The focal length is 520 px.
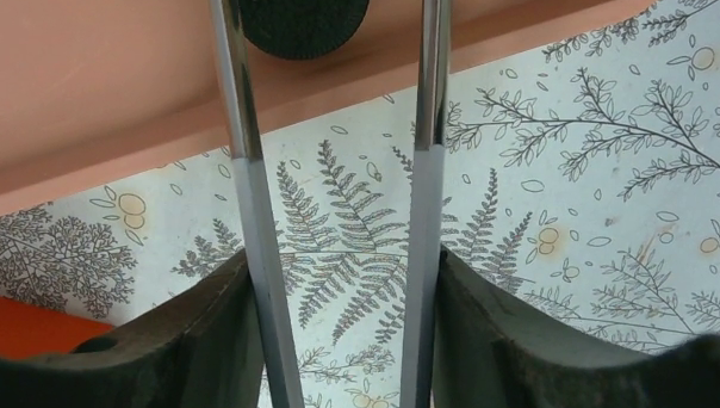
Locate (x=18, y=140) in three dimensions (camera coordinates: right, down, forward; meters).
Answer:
(-0.122, -0.023, 0.179)

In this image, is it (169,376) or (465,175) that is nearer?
(169,376)

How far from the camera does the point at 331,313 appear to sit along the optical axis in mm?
243

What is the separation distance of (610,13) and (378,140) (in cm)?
9.3

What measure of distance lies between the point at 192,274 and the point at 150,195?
0.135 ft

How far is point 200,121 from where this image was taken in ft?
0.56

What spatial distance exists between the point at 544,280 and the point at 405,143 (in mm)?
97

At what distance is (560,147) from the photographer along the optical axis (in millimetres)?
216

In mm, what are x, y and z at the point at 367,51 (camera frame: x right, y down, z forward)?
(2, -52, 174)

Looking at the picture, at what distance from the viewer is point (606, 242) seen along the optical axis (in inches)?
9.37

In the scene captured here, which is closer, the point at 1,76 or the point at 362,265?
the point at 1,76

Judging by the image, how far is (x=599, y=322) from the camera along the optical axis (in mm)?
257

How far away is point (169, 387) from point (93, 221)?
0.572 ft

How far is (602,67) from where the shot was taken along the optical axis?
203 millimetres

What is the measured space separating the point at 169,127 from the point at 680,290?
0.24 metres

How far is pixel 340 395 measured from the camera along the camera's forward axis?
0.871ft

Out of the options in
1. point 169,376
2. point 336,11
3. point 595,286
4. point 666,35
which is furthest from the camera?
point 595,286

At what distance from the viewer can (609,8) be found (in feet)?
0.52

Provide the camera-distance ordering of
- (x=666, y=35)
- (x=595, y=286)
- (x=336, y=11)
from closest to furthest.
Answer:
1. (x=336, y=11)
2. (x=666, y=35)
3. (x=595, y=286)

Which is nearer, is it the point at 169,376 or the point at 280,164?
the point at 169,376

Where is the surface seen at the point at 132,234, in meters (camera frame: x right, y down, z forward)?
(-0.097, 0.013, 0.218)

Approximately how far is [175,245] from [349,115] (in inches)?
3.72

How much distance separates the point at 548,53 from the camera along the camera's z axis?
19.9 centimetres
